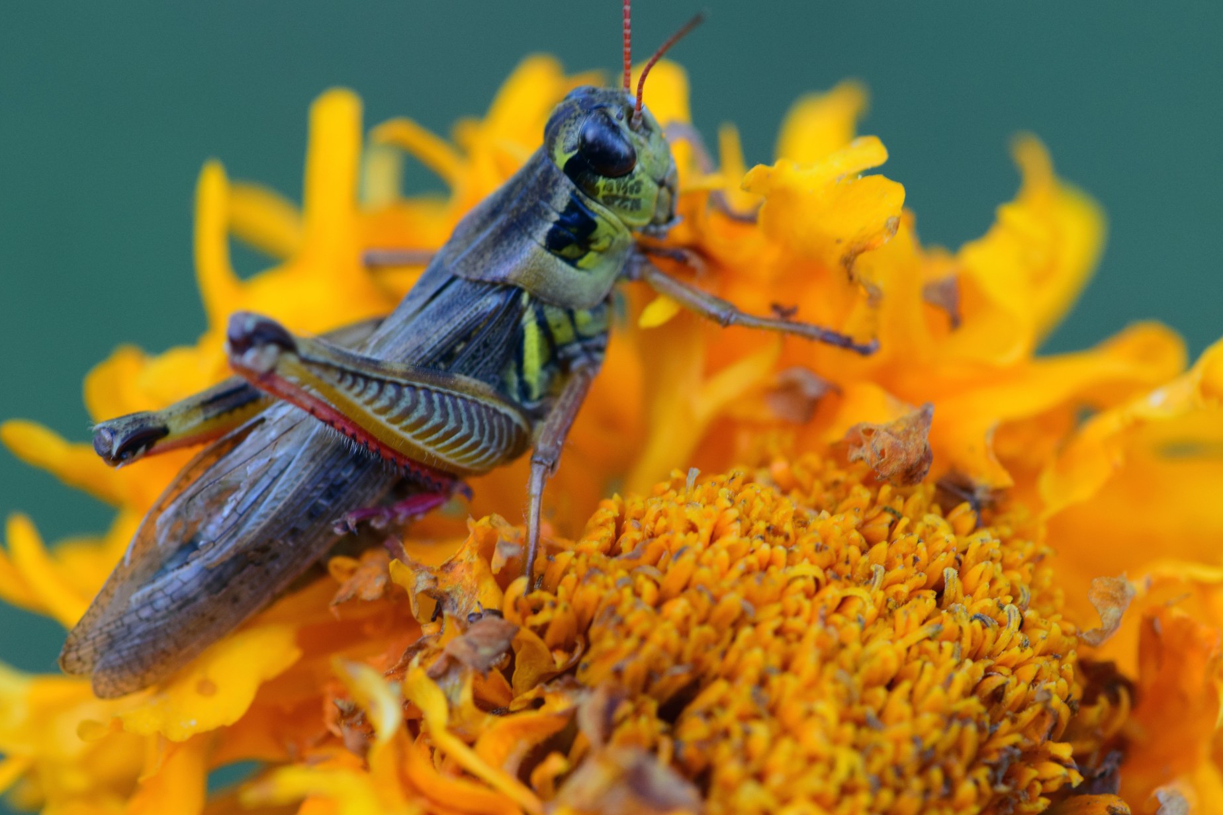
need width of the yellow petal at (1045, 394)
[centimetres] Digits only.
0.5
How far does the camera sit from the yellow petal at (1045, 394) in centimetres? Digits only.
7.5
